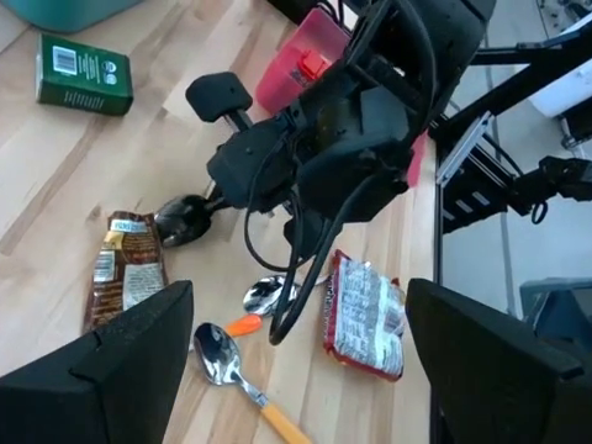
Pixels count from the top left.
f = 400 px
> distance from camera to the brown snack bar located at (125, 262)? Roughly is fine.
roughly 0.32 metres
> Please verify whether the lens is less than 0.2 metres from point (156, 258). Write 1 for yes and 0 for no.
0
